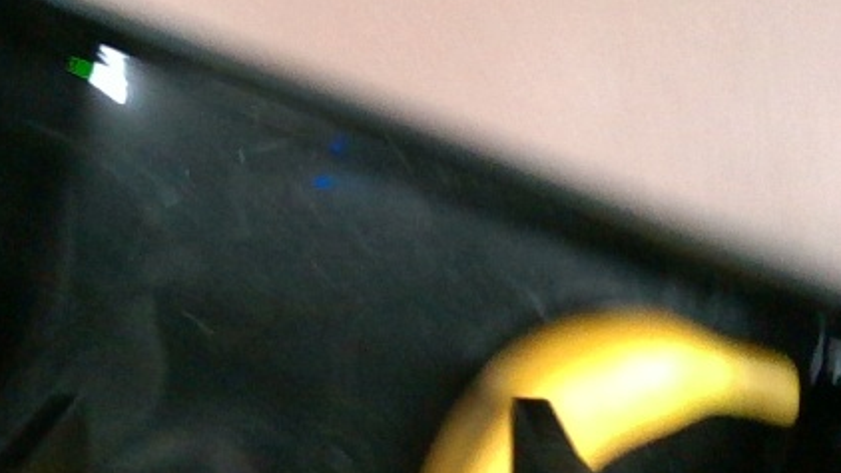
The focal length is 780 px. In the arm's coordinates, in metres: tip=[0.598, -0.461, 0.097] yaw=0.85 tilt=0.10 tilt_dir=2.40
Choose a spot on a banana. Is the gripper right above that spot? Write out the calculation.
Banana: at (626, 378)
Spot straight below the gripper: (317, 336)
Offset right in the picture ≈ 0.097 m
Offset up in the picture ≈ -0.008 m
Picture right, in the arm's axes = (cos(yaw), sin(yaw)) = (cos(0.85), sin(0.85)) = (0.660, 0.751)
Picture up, in the arm's axes = (-sin(yaw), cos(yaw)) = (-0.751, 0.660)
Move = offset right × picture right + offset up × picture up = 0.097 × (0.660, 0.751) + (-0.008) × (-0.751, 0.660) = (0.070, 0.068) m
New position = tip + move = (0.598, -0.461) + (0.070, 0.068) = (0.668, -0.393) m
Distance to move = √(0.070² + 0.068²) = 0.098 m
Lined up (within 0.02 m)? 0.098 ≥ 0.02, so no
